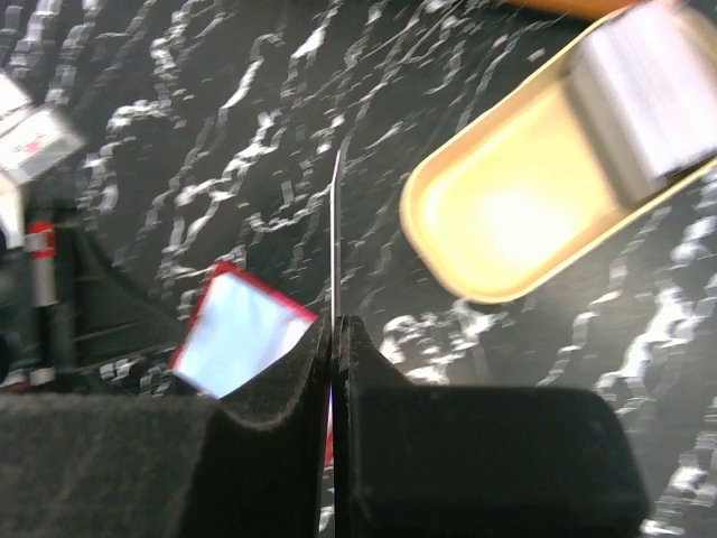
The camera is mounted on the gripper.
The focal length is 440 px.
how far apart the point at (528, 136) and the tan oval tray at (493, 224)
Round it. Tell me briefly. Answer: The distance is about 6 cm.
Is the gap between the camera and the tan oval tray at (493, 224) smaller than 20 cm? Write 1 for yes and 0 for no. Answer: 0
How far away does the point at (529, 94) sit from the point where this was shot? Round it. Tell me briefly. Answer: The camera is 28 cm from the point at (529, 94).
From the point at (104, 185), how far is the point at (529, 94)? Round it. Tell me briefly. Answer: Approximately 37 cm.
